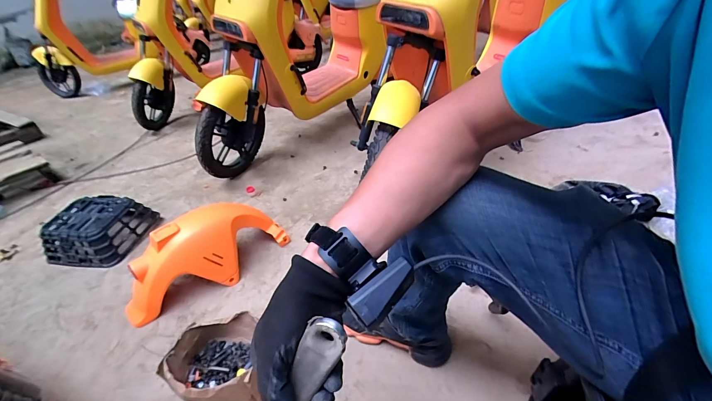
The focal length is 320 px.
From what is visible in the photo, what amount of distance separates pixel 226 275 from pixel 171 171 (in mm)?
934

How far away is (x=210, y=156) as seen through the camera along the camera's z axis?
126.1 centimetres

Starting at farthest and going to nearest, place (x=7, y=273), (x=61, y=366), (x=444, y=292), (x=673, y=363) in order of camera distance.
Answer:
(x=7, y=273) → (x=61, y=366) → (x=444, y=292) → (x=673, y=363)

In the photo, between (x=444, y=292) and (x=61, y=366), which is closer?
(x=444, y=292)

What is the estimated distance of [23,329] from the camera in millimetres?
878

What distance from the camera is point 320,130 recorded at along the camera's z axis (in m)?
1.787

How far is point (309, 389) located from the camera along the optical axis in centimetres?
27.7

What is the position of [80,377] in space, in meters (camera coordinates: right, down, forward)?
(-0.630, 0.405, 0.736)

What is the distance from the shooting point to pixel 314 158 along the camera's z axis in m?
1.497

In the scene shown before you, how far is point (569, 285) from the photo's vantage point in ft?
1.095

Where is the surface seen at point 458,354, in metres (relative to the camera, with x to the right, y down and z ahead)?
(0.219, 0.329, 0.689)

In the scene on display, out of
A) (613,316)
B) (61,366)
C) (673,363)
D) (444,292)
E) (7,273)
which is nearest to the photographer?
(673,363)

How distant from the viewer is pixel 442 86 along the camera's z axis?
3.250 feet

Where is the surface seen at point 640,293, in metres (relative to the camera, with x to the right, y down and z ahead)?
(0.279, 0.091, 0.315)

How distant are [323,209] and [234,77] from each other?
1.983 feet

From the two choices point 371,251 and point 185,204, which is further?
point 185,204

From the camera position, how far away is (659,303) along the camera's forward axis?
30.6cm

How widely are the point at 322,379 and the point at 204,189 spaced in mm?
1299

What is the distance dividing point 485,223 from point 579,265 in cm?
10.3

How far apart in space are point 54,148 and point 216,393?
227.3 cm

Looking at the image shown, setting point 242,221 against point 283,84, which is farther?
point 283,84

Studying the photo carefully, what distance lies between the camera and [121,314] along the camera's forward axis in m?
0.886

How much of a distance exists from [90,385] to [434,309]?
77.8cm
